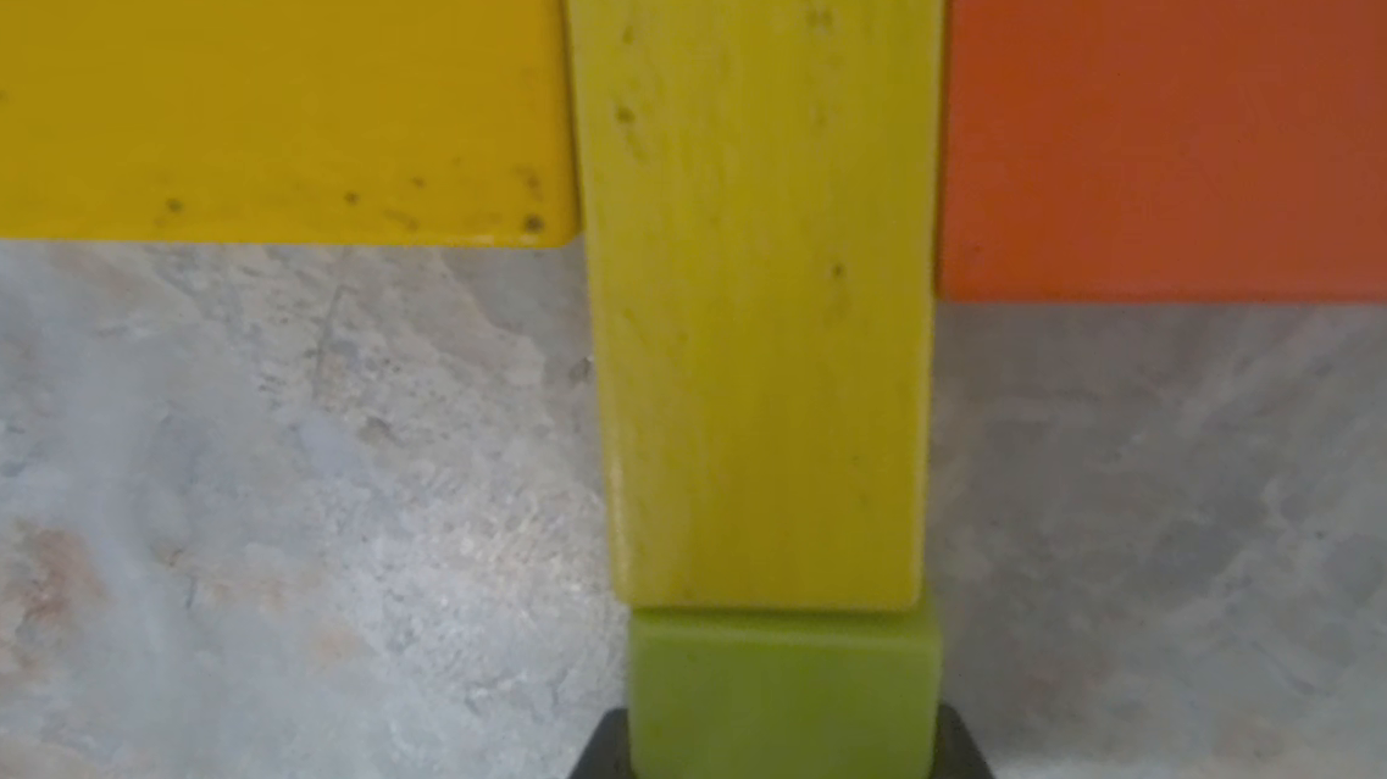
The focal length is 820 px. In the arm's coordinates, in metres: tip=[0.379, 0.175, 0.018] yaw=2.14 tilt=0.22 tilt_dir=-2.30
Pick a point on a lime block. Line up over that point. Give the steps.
Lime block: pixel (782, 777)
Spot straight below the gripper: (778, 742)
Error right in the image: about 0.001 m
Error up in the image: about 0.010 m (measured parallel to the ground, though from here the point appears below the landing spot)
Image right, in the arm's axes = (cos(yaw), sin(yaw)) = (cos(2.14), sin(2.14)) = (-0.539, 0.842)
Image up, in the arm's axes = (-sin(yaw), cos(yaw)) = (-0.842, -0.539)
Move = error right * image right + error up * image up = 0.001 * (-0.539, 0.842) + 0.010 * (-0.842, -0.539) = (-0.009, -0.005) m
Goal = tip + move = (0.379, 0.175) + (-0.009, -0.005) = (0.370, 0.170) m
Distance to move = sqrt((-0.009)^2 + (-0.005)^2) = 0.010 m
Lined up to begin with (within 0.02 m)? 0.010 < 0.02, so yes
